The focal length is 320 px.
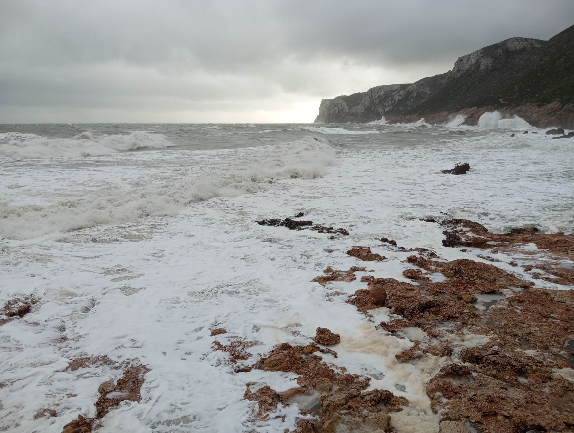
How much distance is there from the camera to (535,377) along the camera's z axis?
2.50 meters

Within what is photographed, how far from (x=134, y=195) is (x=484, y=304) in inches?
337

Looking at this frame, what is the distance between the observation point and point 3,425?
2316 mm

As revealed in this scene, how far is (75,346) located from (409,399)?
3157 millimetres

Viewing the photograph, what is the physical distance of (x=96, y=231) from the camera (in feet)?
22.5

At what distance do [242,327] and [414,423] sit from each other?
6.25ft

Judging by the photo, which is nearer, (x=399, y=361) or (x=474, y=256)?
(x=399, y=361)

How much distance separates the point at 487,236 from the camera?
5.86m

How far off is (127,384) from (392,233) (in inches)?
199

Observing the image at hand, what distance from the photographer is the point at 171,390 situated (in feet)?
8.76

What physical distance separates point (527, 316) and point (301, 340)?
7.73 ft

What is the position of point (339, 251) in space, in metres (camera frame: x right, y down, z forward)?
(0.90, 0.61, 5.57)

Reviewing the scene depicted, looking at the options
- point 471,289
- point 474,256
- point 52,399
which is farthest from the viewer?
point 474,256

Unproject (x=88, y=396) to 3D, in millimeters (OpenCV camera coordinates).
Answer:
(-1584, 1438, 2578)

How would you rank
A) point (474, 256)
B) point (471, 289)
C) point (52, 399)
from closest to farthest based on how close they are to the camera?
1. point (52, 399)
2. point (471, 289)
3. point (474, 256)

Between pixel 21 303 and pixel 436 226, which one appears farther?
pixel 436 226

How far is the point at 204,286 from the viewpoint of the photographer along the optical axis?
448 cm

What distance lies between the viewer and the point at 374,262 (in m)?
5.08

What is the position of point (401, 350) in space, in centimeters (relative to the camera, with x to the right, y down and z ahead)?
(107, 125, 302)

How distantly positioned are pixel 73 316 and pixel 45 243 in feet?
10.5

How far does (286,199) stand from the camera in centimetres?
959

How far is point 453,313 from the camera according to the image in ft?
11.4
